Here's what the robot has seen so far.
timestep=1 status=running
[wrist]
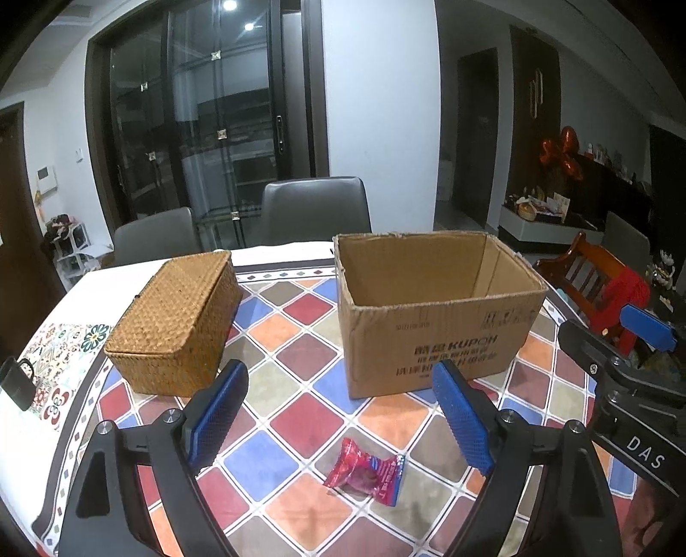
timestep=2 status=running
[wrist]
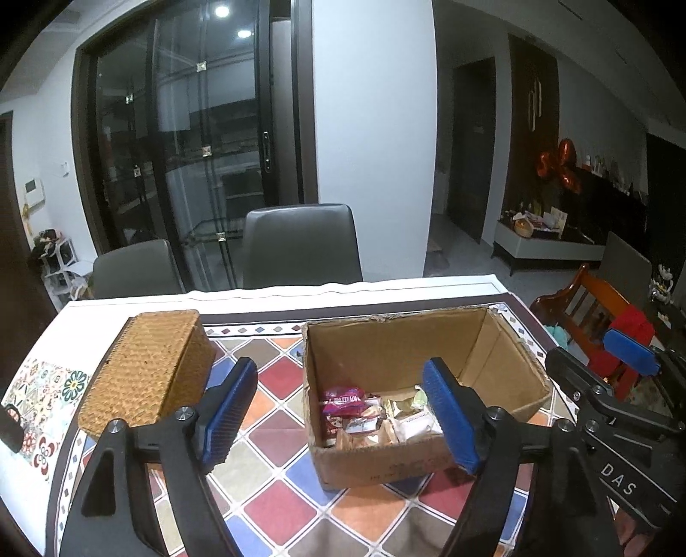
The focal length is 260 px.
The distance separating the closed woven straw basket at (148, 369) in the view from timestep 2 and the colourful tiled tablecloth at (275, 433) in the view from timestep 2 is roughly 20.1 cm.
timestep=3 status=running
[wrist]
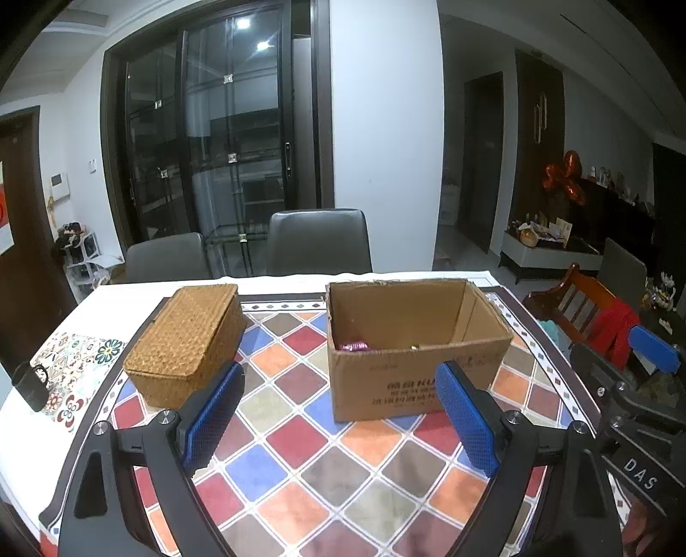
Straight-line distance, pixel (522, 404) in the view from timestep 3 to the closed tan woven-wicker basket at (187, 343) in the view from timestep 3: 56.1 cm.
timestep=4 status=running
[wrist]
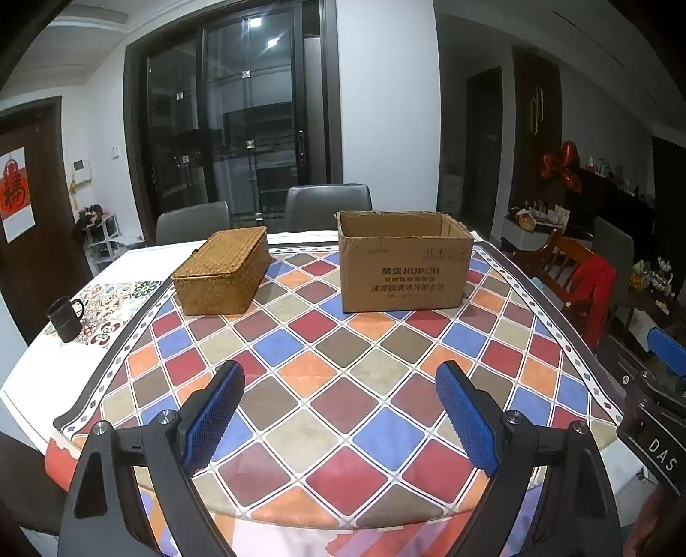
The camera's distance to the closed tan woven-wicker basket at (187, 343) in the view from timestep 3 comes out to 36.3 cm.
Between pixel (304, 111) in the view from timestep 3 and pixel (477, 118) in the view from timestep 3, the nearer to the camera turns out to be pixel (304, 111) in the view from timestep 3.
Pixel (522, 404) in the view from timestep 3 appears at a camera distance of 33.7 cm.
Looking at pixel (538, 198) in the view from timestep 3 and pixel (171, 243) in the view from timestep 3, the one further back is pixel (538, 198) in the view from timestep 3.
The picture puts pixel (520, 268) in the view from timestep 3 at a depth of 202.9 cm.
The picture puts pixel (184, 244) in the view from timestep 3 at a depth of 79.6 cm.
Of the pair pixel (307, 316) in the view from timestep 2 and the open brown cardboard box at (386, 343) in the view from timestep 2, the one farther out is pixel (307, 316) in the view from timestep 2.
